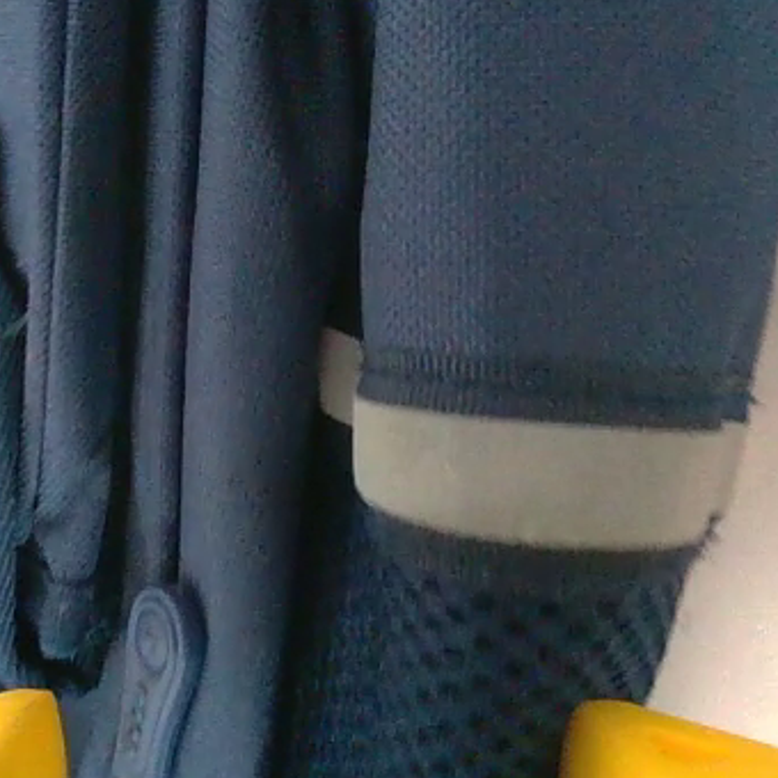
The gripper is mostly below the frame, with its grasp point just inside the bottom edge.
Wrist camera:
<question>In a straight line, how far is the backpack @ (x=538, y=138) from the fingertips in centimetres?</question>
<answer>6.3 centimeters</answer>
